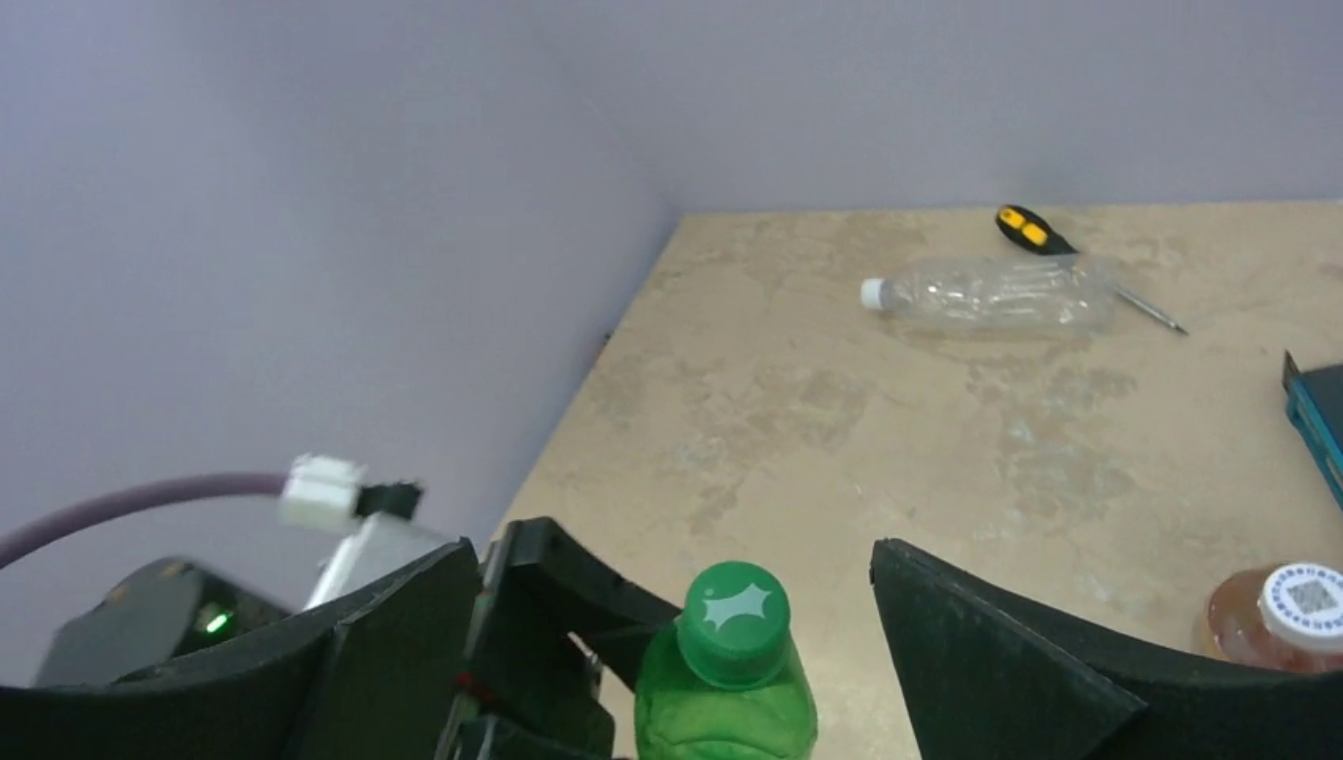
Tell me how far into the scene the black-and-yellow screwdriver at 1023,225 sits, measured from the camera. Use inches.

24.4in

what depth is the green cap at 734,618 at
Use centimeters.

18.4cm

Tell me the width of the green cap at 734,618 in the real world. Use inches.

1.2in

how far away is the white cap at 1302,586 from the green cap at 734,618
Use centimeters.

24.5cm

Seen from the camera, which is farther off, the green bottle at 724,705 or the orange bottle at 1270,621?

The orange bottle

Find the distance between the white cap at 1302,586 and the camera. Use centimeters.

26.7cm

